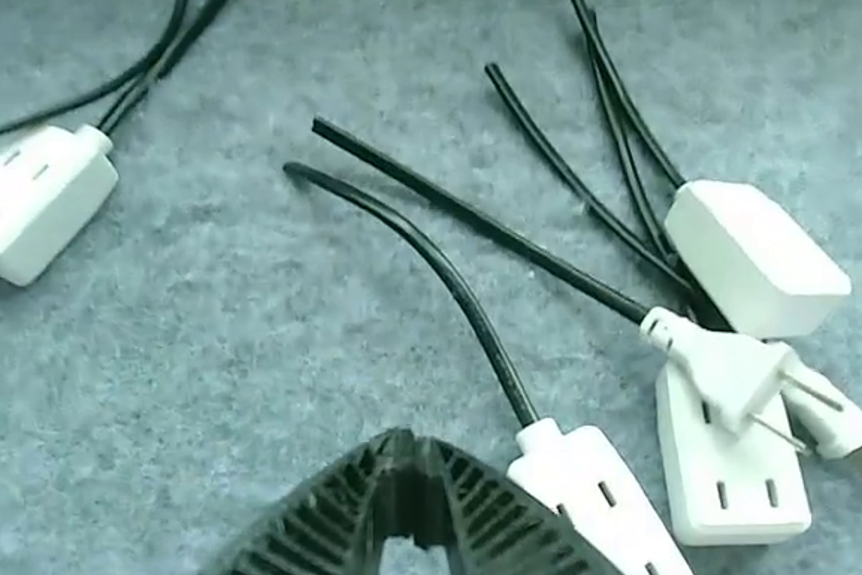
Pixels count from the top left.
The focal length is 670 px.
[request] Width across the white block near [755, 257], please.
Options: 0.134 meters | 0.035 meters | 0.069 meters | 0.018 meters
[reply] 0.035 meters
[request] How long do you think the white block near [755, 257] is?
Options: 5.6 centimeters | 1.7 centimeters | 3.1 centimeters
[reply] 5.6 centimeters
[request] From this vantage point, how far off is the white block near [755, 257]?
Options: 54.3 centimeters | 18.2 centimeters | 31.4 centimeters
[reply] 18.2 centimeters
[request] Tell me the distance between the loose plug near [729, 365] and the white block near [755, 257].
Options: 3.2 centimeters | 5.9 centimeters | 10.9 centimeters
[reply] 3.2 centimeters
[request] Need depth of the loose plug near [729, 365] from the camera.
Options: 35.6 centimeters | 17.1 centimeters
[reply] 17.1 centimeters
